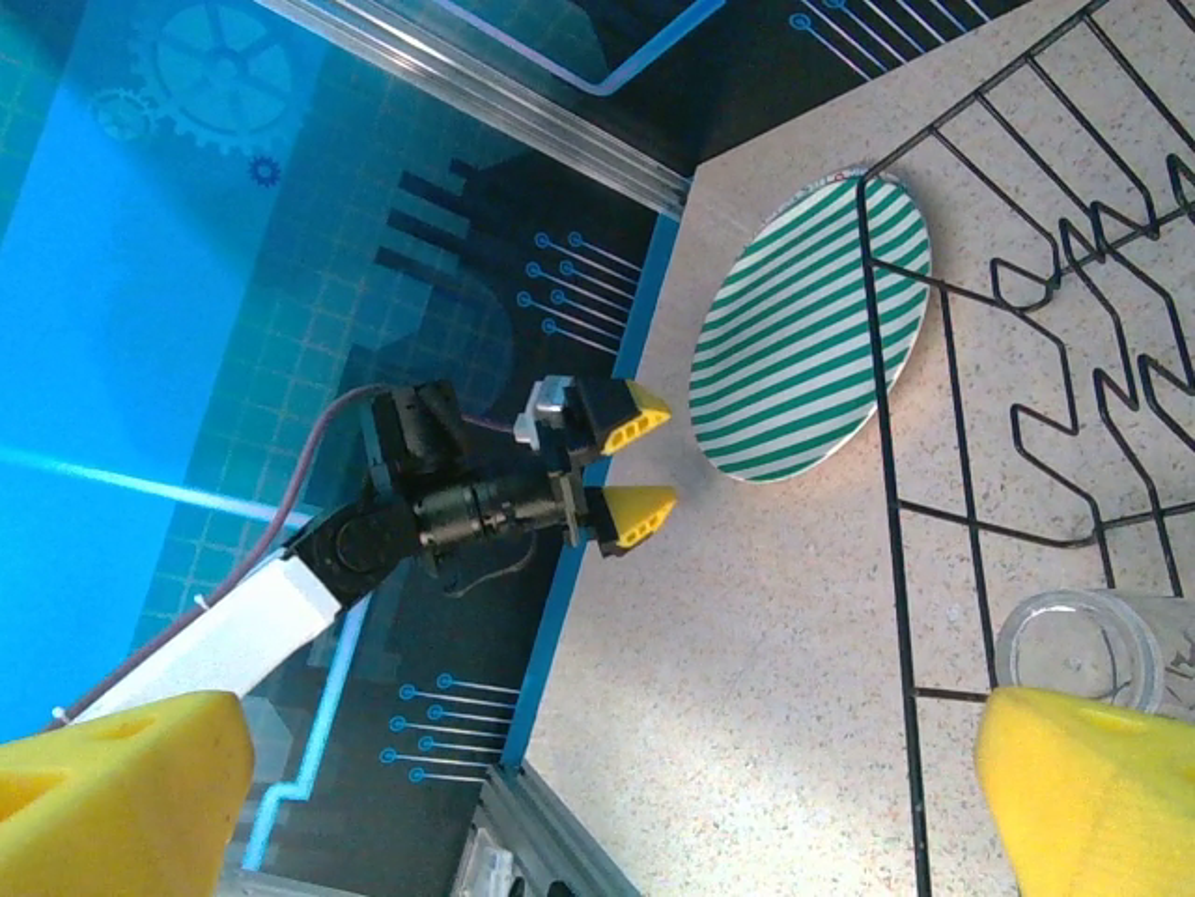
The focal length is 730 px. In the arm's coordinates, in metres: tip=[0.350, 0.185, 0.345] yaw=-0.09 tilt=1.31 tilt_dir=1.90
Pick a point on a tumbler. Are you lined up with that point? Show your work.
Tumbler: pixel (1093, 653)
Going straight down, the gripper lands: right of the image
Gap right in the image ≈ -0.036 m
Gap up in the image ≈ 0.067 m
Image right, in the arm's axes = (cos(yaw), sin(yaw)) = (cos(-0.09), sin(-0.09)) = (0.996, -0.090)
Image up, in the arm's axes = (-sin(yaw), cos(yaw)) = (0.090, 0.996)
Move = gap right × image right + gap up × image up = -0.036 × (0.996, -0.090) + 0.067 × (0.090, 0.996) = (-0.030, 0.070) m
Goal = tip + move = (0.350, 0.185) + (-0.030, 0.070) = (0.320, 0.255) m
Length of the move = √((-0.030)² + 0.070²) = 0.076 m
Lined up (within 0.02 m)? 0.076 ≥ 0.02, so no
